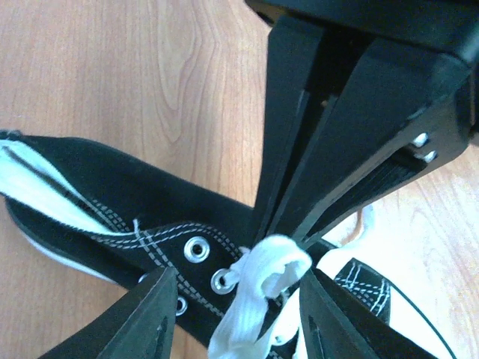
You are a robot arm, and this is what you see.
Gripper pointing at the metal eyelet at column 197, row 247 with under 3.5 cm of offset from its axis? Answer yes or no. Yes.
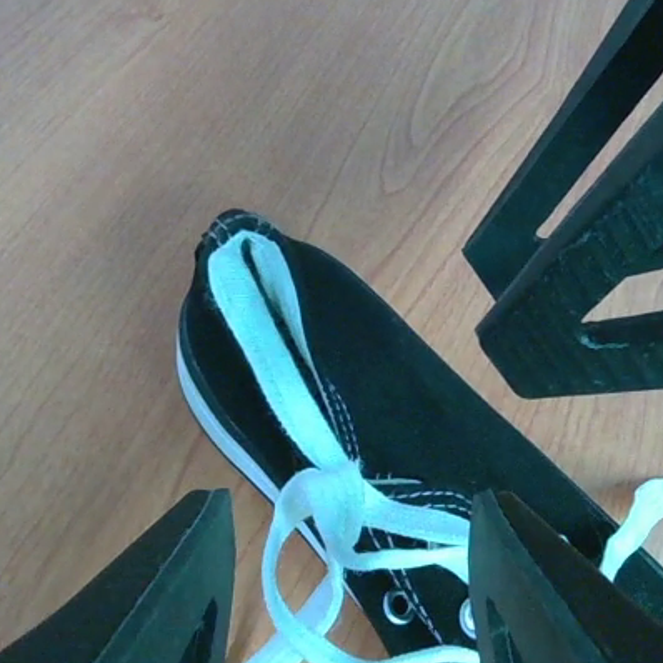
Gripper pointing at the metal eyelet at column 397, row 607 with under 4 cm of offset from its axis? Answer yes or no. No.
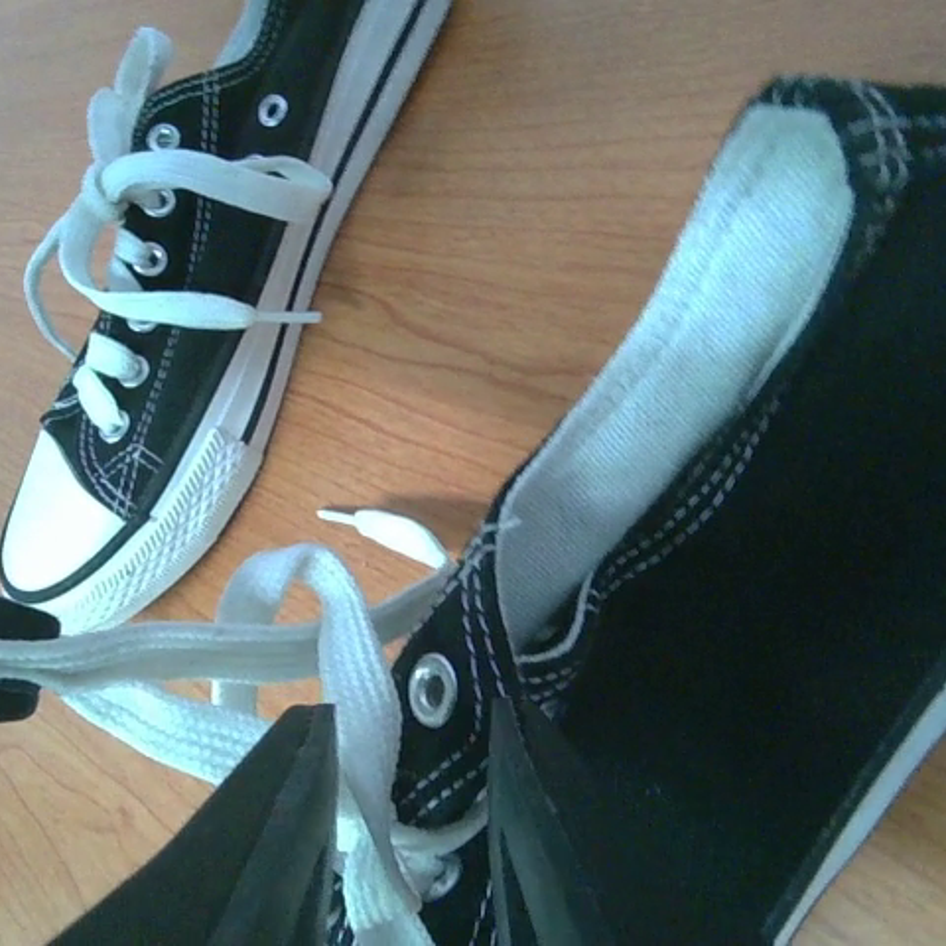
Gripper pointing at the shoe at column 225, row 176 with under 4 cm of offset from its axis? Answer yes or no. No.
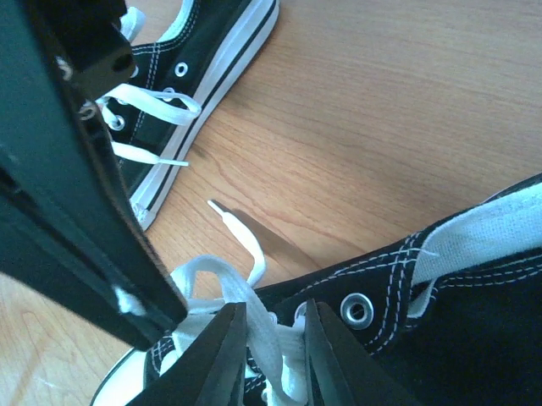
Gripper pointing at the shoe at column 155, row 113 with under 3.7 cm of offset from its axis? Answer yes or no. No.
